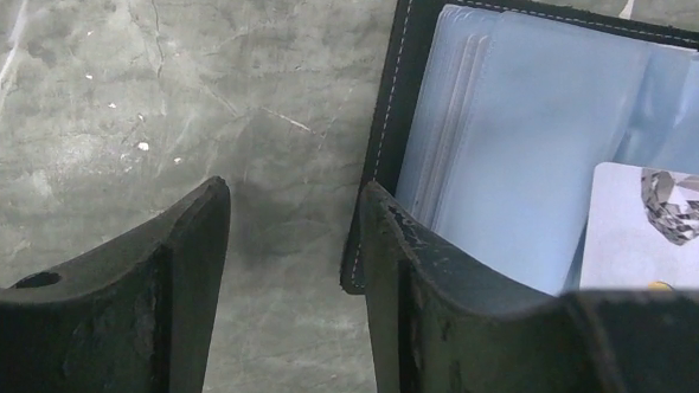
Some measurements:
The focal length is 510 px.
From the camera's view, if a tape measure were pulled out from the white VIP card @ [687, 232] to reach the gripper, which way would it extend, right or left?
left

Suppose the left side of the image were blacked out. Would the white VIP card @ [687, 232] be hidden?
no

